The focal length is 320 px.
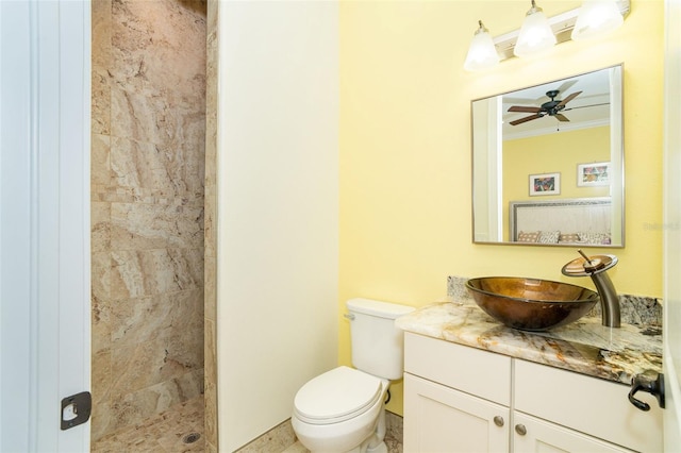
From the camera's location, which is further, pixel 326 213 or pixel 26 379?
pixel 326 213

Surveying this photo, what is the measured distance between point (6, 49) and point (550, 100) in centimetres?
173

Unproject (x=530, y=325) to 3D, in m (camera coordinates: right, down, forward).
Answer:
(0.66, 0.35, 1.11)

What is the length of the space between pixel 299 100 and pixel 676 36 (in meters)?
1.66

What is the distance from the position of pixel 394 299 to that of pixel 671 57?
1.52 metres

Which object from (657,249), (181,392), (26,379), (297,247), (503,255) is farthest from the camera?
(181,392)

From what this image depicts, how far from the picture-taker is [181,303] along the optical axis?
7.49 ft

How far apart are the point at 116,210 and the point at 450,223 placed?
6.61ft

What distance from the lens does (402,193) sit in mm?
1868

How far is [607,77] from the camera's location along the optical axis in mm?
1272

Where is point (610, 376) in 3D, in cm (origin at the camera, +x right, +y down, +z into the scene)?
(75, 42, 88)

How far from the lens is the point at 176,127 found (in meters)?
2.29

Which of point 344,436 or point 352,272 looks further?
point 352,272

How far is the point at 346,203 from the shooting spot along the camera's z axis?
85.4 inches

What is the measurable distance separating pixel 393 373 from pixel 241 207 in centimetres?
120

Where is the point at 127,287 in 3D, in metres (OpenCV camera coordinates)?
(-1.36, 0.39, 2.02)

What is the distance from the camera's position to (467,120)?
1640mm

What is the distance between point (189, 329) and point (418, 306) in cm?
166

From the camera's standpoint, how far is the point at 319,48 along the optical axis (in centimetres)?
208

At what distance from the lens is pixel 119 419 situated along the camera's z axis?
6.47 feet

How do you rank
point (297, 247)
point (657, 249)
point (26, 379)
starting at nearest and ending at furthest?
point (26, 379) → point (657, 249) → point (297, 247)

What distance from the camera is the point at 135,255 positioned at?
2064 millimetres

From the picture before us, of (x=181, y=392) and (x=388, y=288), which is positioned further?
(x=181, y=392)
